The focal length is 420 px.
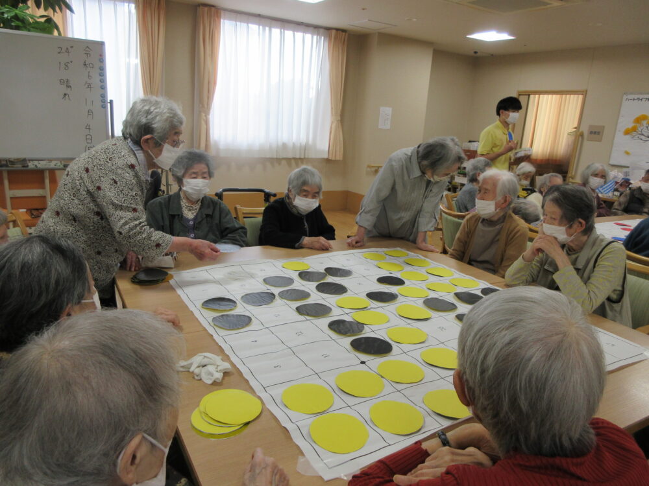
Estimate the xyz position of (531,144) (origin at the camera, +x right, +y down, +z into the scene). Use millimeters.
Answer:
(3654, -1738, 7453)

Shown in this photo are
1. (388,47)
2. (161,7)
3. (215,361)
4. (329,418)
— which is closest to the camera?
(329,418)

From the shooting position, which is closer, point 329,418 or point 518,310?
point 518,310

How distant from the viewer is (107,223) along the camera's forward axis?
1.75 m

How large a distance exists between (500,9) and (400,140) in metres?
2.52

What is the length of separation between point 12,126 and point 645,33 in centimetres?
657

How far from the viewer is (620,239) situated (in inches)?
124

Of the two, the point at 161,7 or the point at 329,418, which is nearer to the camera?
the point at 329,418

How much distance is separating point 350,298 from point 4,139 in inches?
122

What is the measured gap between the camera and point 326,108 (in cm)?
619

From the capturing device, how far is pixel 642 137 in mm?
5609

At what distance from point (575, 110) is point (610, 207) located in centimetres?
215

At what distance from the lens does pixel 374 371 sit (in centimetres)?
117

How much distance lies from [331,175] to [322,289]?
5.11 metres

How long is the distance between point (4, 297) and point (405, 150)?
214 centimetres

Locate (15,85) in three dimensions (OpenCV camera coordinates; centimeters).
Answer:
(-230, -117, 315)

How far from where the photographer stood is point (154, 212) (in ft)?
7.57

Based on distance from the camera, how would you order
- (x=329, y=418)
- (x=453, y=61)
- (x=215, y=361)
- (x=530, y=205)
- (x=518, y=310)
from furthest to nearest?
(x=453, y=61)
(x=530, y=205)
(x=215, y=361)
(x=329, y=418)
(x=518, y=310)

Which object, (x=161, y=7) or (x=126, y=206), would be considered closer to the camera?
(x=126, y=206)

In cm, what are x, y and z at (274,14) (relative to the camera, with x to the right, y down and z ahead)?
(-62, -282, 520)

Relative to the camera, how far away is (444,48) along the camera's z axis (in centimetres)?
683

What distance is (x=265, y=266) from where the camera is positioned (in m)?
1.96

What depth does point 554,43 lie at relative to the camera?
589cm
